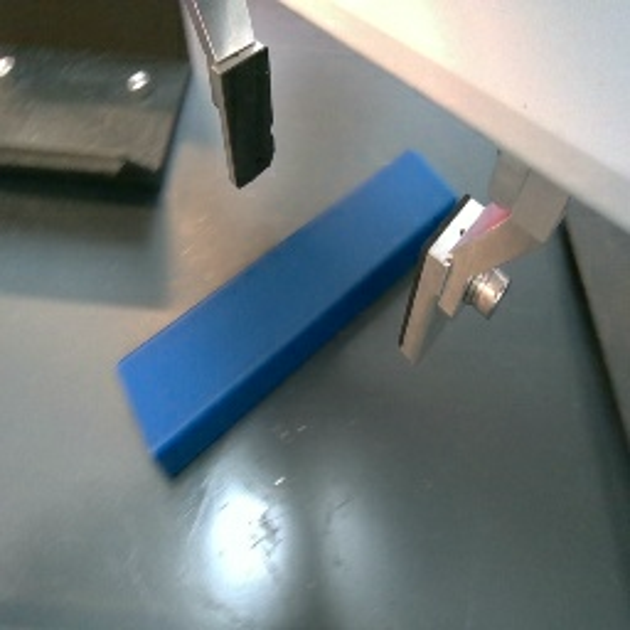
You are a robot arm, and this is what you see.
Pixel (x=614, y=399) lies at roughly 153 mm from the camera.
The distance from the camera to pixel (x=87, y=503) is 136 mm.
Seen from the camera, pixel (x=225, y=188) lies at a depth of 198 mm.
A string stretched from pixel (x=82, y=262) to pixel (x=601, y=316) would measure 233 mm.
Out of pixel (x=510, y=247) and pixel (x=601, y=316), the one further from the camera is pixel (x=601, y=316).
From the lens, pixel (x=82, y=262) is about 177 mm away.
The range from the camera to pixel (x=102, y=461) is 142 mm.
